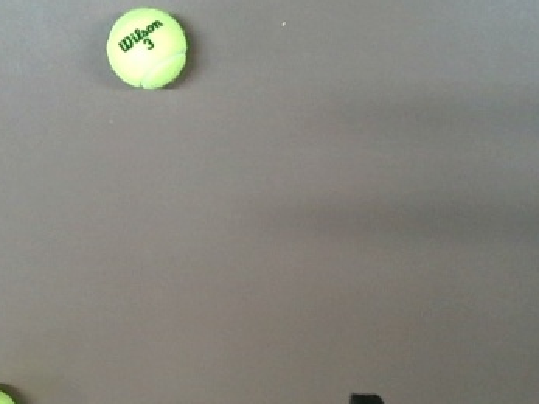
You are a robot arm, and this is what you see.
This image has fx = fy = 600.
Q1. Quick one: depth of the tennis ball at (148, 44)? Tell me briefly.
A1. Looking through the camera, the tennis ball at (148, 44) is about 49.6 cm away.

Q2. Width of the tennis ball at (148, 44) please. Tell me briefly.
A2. The tennis ball at (148, 44) has a width of 6.6 cm.

